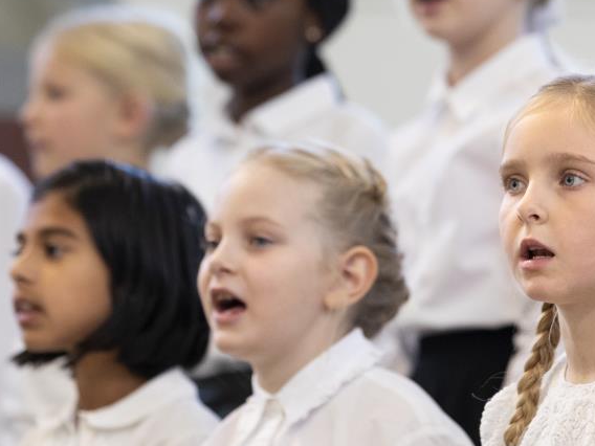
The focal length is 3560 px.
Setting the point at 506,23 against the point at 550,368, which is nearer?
the point at 550,368

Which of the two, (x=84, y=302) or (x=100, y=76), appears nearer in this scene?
(x=84, y=302)

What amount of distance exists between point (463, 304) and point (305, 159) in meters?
0.85

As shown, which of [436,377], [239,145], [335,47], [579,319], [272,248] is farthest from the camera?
[335,47]

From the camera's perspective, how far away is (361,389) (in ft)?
15.4

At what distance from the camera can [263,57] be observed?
686 cm

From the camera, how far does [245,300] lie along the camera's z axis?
4.73 metres

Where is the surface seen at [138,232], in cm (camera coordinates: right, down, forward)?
(-24, 2, 545)

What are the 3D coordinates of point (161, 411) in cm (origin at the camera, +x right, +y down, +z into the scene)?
(-20, 28, 530)

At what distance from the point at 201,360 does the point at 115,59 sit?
208 centimetres

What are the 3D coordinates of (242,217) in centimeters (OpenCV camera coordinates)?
(-7, -1, 480)

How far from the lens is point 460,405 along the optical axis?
555 centimetres

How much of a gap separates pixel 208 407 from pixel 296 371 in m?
1.50

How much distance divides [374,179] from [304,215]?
0.22 metres

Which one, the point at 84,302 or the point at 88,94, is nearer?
the point at 84,302

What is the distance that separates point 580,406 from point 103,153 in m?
3.70

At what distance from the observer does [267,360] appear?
4819 millimetres

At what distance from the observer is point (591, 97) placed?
13.1ft

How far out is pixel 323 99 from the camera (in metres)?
6.76

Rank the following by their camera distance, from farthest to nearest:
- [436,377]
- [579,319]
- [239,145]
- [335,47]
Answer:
[335,47], [239,145], [436,377], [579,319]

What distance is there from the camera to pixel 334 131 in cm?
666

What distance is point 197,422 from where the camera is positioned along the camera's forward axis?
5314 mm

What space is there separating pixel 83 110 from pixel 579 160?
3737 millimetres
